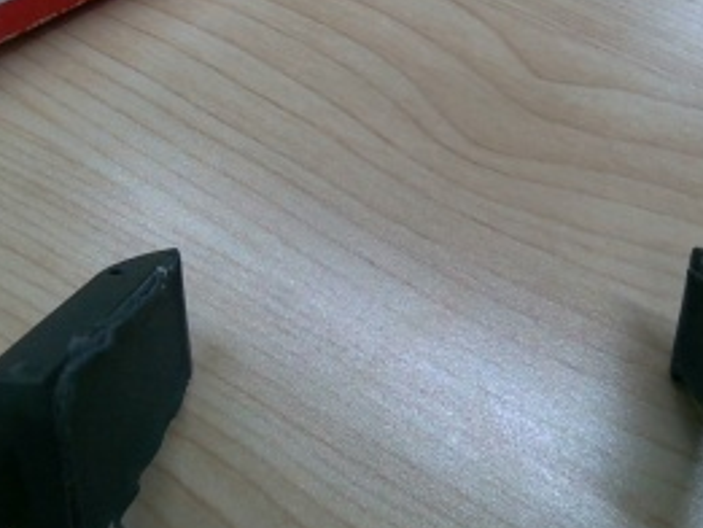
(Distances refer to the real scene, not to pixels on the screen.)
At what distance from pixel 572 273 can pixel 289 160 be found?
2.43 inches

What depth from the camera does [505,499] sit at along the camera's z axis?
9.3 cm

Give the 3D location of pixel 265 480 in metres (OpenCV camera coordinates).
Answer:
(-0.014, 0.035, 0.097)

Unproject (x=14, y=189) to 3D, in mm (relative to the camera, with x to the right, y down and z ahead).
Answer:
(-70, -16, 125)

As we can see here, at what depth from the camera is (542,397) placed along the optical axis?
100mm

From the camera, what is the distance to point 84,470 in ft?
0.205

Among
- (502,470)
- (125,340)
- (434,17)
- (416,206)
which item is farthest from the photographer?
(434,17)

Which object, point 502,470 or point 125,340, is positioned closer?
point 125,340

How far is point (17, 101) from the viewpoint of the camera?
135 mm

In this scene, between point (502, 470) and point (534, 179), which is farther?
point (534, 179)

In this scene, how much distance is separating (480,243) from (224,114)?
6.3 centimetres

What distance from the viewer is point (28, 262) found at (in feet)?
0.384

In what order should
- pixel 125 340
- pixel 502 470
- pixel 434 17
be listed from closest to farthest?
pixel 125 340
pixel 502 470
pixel 434 17

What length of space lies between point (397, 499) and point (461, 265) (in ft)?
0.142

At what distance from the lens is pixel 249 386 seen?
0.340ft

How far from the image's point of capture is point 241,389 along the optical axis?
0.104 metres

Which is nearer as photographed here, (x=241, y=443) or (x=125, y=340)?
(x=125, y=340)

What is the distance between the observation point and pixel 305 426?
0.100m

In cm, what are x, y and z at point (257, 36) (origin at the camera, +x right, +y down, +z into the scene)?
(-2.3, -5.5, 14.1)

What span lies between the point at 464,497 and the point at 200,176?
0.080 metres

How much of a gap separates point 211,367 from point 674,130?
0.351 feet

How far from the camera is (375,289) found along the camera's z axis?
0.362ft

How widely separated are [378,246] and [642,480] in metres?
0.060
